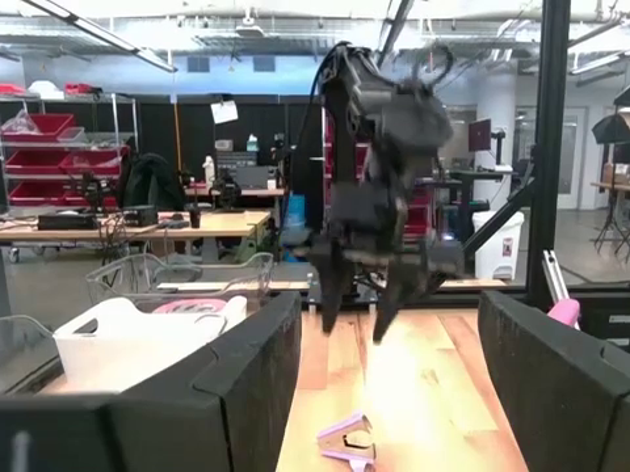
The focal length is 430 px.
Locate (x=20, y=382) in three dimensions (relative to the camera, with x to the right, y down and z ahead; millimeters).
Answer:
(-333, 167, 512)

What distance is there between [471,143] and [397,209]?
4503 millimetres

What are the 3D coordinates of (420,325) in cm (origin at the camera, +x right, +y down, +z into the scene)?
(17.9, 15.2, 70.2)

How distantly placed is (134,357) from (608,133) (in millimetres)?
5054

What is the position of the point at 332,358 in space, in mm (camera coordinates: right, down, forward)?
(26, 172, 594)

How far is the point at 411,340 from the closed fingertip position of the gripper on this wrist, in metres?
0.574

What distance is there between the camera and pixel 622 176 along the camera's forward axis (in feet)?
13.263

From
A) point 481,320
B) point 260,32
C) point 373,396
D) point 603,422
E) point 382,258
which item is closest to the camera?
point 603,422

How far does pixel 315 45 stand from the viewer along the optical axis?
200.18 inches

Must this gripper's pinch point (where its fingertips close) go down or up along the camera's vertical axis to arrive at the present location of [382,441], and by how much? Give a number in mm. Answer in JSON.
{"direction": "down", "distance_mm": 181}

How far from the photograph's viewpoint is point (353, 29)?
490.5 centimetres

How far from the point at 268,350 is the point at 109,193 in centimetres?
303.4

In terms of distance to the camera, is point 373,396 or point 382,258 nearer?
point 382,258

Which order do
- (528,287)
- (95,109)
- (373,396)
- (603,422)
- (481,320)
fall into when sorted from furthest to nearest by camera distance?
(95,109)
(528,287)
(373,396)
(481,320)
(603,422)

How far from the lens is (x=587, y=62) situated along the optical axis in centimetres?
440.6

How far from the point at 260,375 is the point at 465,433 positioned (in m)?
0.420

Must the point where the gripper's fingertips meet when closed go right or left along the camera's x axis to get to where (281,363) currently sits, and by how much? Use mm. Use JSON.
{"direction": "left", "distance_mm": 27}

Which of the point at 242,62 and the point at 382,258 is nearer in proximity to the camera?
the point at 382,258

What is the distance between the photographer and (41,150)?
344.6cm

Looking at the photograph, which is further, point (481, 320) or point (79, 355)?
point (79, 355)

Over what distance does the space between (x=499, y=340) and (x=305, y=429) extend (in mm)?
385

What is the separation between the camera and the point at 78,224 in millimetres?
2306

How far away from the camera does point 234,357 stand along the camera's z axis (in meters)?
0.071

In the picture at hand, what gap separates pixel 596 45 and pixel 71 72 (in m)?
5.994

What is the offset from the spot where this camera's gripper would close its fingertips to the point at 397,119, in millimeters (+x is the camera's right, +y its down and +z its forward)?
(52, -122, 262)

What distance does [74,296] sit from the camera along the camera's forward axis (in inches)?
126.51

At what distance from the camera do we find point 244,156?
4.138 m
